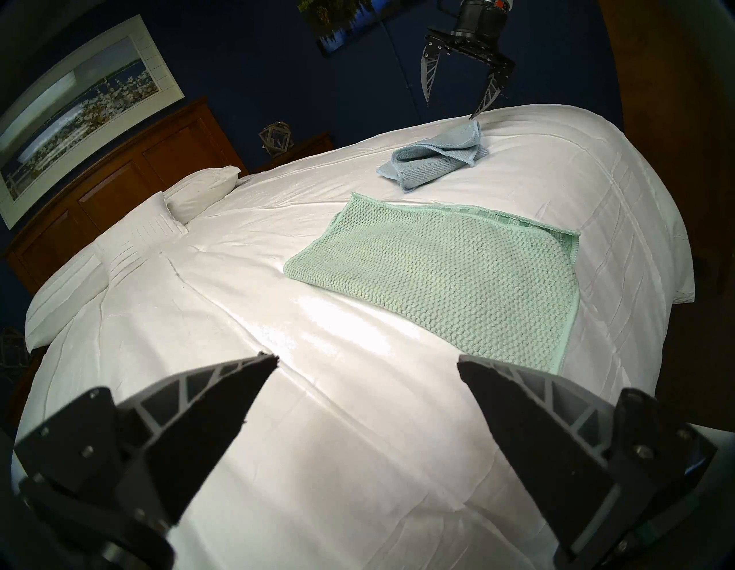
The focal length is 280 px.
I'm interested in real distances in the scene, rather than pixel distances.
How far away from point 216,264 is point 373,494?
0.445 meters

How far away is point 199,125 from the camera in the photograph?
165.6 centimetres

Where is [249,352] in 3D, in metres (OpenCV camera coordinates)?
(-0.103, 0.061, 0.241)

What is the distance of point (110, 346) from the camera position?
0.391 metres

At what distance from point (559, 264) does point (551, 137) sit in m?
0.262

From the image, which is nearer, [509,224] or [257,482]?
[257,482]

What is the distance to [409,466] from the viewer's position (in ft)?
0.497

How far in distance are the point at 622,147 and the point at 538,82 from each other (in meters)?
0.876

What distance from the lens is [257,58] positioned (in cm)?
170.5

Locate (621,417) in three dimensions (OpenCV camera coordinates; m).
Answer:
(0.057, 0.030, 0.051)

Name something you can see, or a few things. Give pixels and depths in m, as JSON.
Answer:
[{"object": "mint green waffle-weave hand towel", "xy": [446, 275], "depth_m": 0.222}, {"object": "light blue plush hand towel", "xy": [433, 161], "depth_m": 0.364}]

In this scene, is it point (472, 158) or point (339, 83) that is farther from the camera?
point (339, 83)

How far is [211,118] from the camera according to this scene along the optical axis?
169.2cm

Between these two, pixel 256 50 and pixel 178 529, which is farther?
pixel 256 50

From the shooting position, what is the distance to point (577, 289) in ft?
0.627

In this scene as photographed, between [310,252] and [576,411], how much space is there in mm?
299

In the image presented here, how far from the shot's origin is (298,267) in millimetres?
308

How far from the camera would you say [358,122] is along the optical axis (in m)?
1.648
